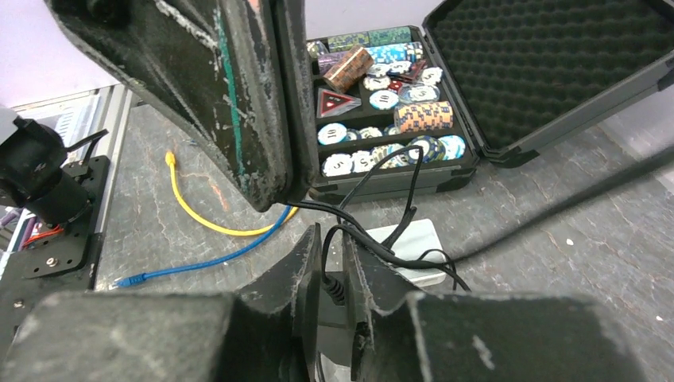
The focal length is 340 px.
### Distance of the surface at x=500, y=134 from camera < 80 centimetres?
Yep

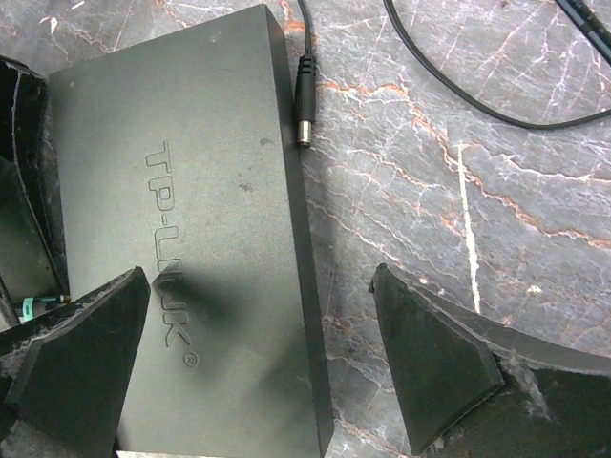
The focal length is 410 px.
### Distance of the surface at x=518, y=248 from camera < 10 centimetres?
Nope

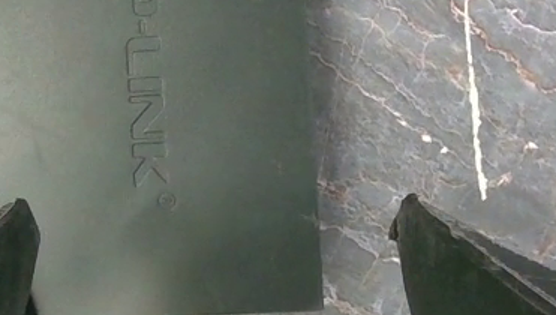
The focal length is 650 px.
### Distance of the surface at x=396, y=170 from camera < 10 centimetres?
Nope

